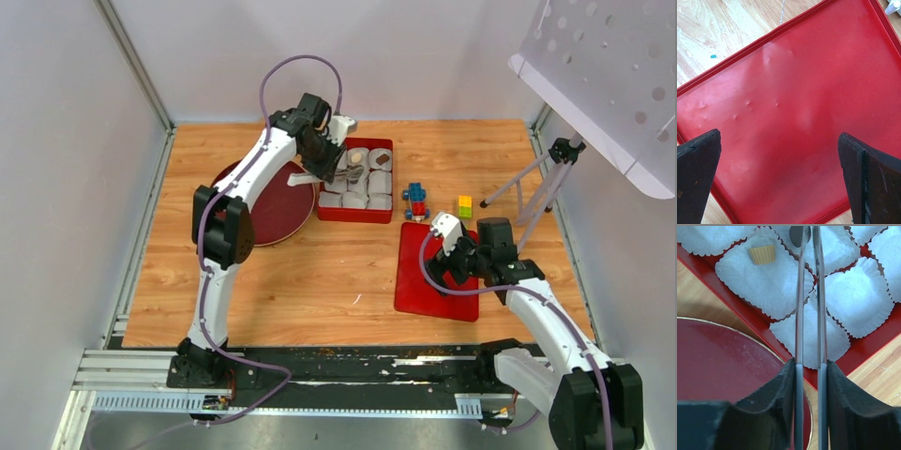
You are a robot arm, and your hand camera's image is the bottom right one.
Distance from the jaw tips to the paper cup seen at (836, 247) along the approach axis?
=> 128 mm
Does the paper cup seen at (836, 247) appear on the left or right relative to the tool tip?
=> right
